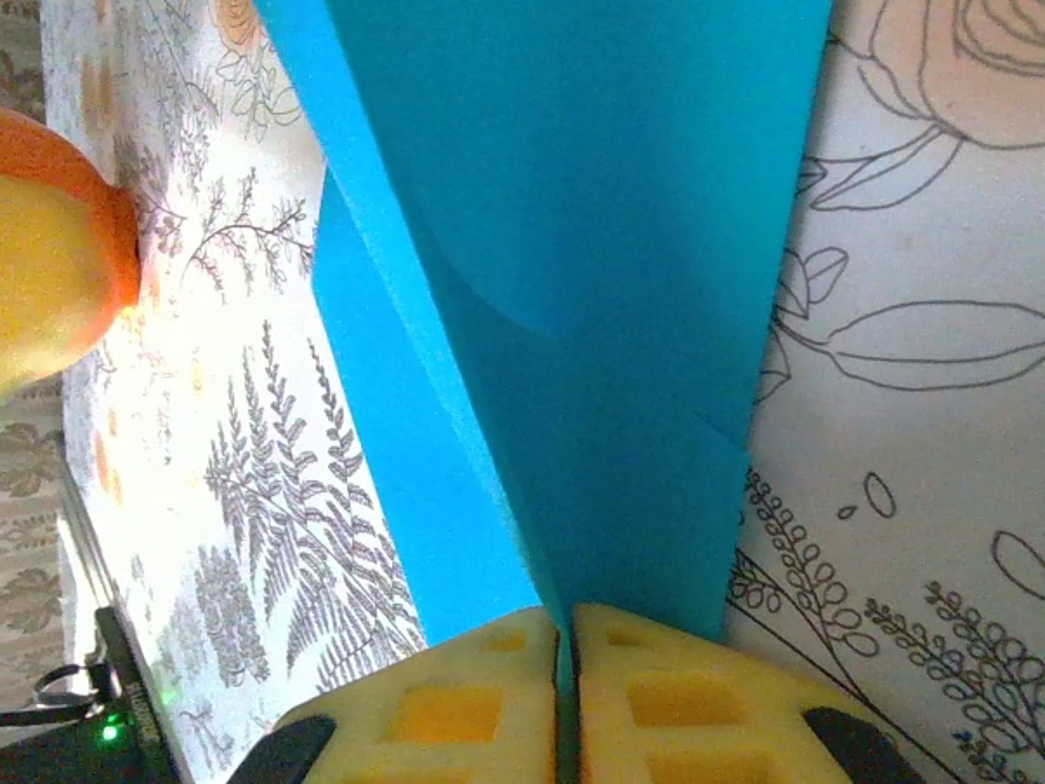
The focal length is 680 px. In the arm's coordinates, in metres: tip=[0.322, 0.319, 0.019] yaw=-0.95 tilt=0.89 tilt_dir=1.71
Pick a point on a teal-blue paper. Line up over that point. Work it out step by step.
Teal-blue paper: pixel (587, 129)
Spot straight below the gripper: (600, 623)
Gap right in the image ≈ 0.015 m
Gap up in the image ≈ 0.063 m
Image right, in the arm's axes = (cos(yaw), sin(yaw)) = (cos(-0.95), sin(-0.95)) = (0.582, -0.813)
Image up, in the arm's axes = (-sin(yaw), cos(yaw)) = (0.813, 0.582)
Move = gap right × image right + gap up × image up = 0.015 × (0.582, -0.813) + 0.063 × (0.813, 0.582) = (0.060, 0.024) m
Target = tip + move = (0.322, 0.319) + (0.060, 0.024) = (0.382, 0.343) m
Distance to move = √(0.060² + 0.024²) = 0.065 m
Already lined up (within 0.02 m)? 0.065 ≥ 0.02, so no
